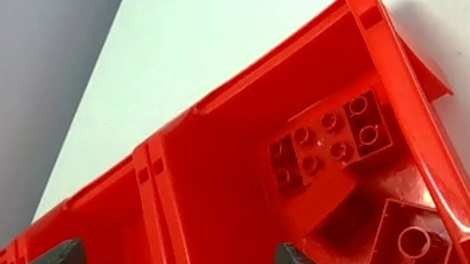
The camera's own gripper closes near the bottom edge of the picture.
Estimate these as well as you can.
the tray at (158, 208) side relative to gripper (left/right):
left
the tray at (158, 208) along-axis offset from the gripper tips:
6.5 centimeters
